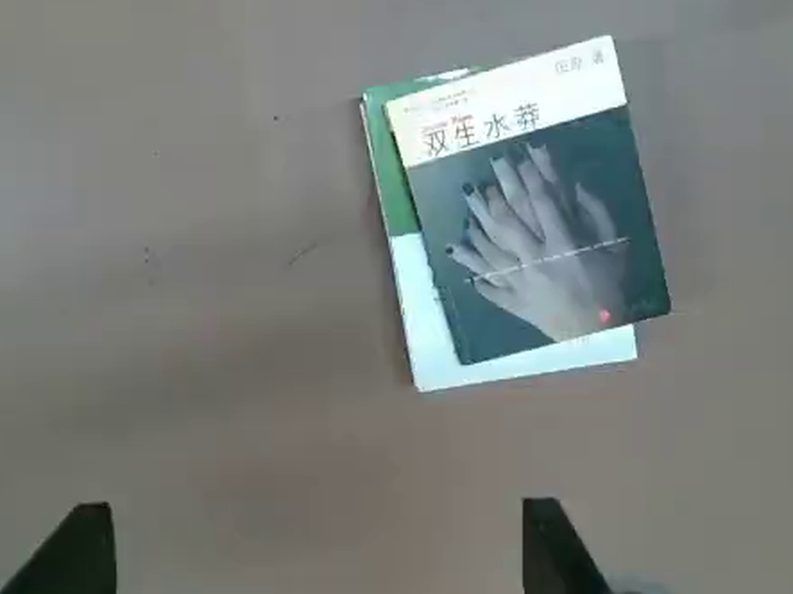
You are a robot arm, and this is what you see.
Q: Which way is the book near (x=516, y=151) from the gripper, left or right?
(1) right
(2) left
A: 1
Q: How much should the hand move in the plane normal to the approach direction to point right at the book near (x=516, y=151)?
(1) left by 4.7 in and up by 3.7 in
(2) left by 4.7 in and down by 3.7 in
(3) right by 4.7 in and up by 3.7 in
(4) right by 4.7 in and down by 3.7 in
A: 3
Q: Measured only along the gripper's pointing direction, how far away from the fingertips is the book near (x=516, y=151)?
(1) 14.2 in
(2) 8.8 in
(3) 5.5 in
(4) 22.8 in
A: 1
